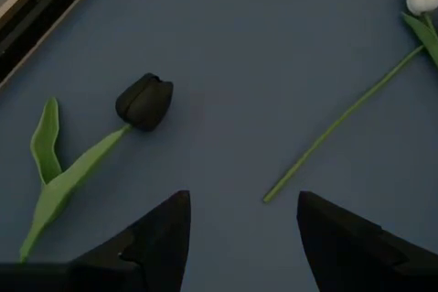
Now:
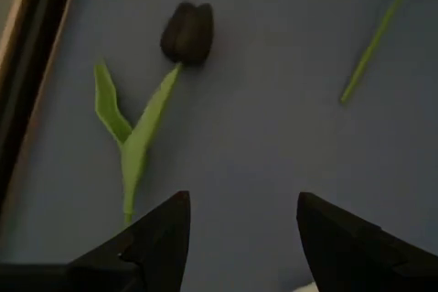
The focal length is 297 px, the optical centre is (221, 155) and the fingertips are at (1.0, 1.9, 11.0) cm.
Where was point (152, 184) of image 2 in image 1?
[59, 233]
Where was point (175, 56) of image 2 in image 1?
[125, 118]
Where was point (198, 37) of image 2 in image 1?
[153, 108]
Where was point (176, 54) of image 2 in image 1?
[127, 118]
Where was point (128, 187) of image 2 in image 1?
[34, 229]
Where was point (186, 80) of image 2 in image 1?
[131, 141]
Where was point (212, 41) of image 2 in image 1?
[165, 114]
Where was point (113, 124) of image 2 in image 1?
[44, 162]
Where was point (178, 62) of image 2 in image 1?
[128, 123]
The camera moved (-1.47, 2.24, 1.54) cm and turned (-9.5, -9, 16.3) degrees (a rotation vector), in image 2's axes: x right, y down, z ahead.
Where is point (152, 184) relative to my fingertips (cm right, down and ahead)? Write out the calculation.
Match in image 1: (59, 233)
Lens distortion: small
Without the rotation = (59, 233) rotated by (9.5, 9, -16.3) degrees = (138, 211)
Disparity in y = 211 - 184 = 27 px
Pixels from centre = 211 - 155 = 56 px
Depth = (focal length * move down - pixels from centre * move ahead) / disparity = (297 * 2.24 - 56 * 1.54) / 27 = (665.28 - 86.24) / 27 = 579.04 / 27 = 21.4 cm
Right of the camera = (x - centre x) * depth / focal length = (152 - 221) * 21.4 / 297 = -5.0 cm
Down from the camera = (y - centre y) * depth / focal length = (184 - 155) * 21.4 / 297 = 2.1 cm
Offset = (right, down, depth) - fingertips = (-5.0, 2.1, 21.4) - (1.0, 1.9, 11.0) = (-6.0, 0.2, 10.4) cm
Between the fingers? no
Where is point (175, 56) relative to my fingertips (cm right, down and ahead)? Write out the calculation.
Match in image 1: (125, 118)
Lens distortion: small
Without the rotation = (125, 118) rotated by (9.5, 9, -16.3) degrees = (159, 92)
Disparity in y = 92 - 56 = 36 px
Pixels from centre = 92 - 155 = -63 px
Depth = (focal length * move down - pixels from centre * move ahead) / disparity = (297 * 2.24 - (-63) * 1.54) / 36 = (665.28 - (-97.02)) / 36 = 762.3 / 36 = 21.2 cm
Right of the camera = (x - centre x) * depth / focal length = (175 - 221) * 21.2 / 297 = -3.3 cm
Down from the camera = (y - centre y) * depth / focal length = (56 - 155) * 21.2 / 297 = -7.1 cm
Offset = (right, down, depth) - fingertips = (-3.3, -7.1, 21.2) - (1.0, 1.9, 11.0) = (-4.3, -9.0, 10.2) cm
Between the fingers? no
